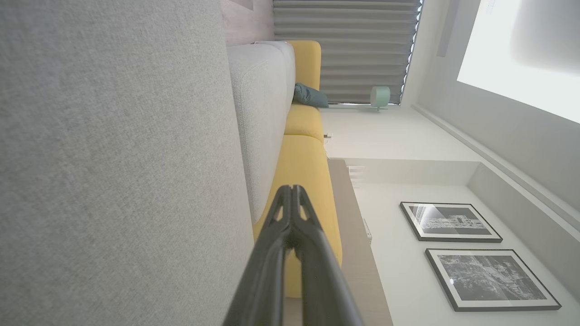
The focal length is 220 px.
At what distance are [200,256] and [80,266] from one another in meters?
0.14

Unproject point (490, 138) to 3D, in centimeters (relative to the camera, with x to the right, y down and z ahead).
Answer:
(203.7, -34.3, 217.2)

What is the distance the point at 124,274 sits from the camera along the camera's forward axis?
0.15 m

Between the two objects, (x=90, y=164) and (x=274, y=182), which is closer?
(x=90, y=164)

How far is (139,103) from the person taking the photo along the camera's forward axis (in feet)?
0.53

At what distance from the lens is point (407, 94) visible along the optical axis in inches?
141.25

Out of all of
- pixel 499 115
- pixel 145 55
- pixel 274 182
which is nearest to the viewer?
pixel 145 55

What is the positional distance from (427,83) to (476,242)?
108.17 inches

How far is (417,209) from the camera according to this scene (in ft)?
6.06

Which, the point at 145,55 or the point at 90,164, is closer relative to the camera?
the point at 90,164

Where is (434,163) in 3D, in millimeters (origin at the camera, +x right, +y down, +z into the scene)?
(1370, -89, 2072)

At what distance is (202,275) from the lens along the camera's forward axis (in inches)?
10.33

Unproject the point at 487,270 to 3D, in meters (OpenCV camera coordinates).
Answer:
(1.235, 0.610, 1.325)

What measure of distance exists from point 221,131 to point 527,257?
6.937 feet

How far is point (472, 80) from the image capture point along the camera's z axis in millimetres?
2498

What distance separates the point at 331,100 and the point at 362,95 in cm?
50.0

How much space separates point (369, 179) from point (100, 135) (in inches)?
89.25

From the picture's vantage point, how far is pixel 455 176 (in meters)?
2.13

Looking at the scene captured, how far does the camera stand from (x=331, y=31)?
319.4 centimetres

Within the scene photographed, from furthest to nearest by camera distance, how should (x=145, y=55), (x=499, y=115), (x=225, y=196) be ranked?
(x=499, y=115), (x=225, y=196), (x=145, y=55)

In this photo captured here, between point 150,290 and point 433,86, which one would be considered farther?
point 433,86

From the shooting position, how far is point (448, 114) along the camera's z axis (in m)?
2.84

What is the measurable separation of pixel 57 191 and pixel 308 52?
9.411 feet
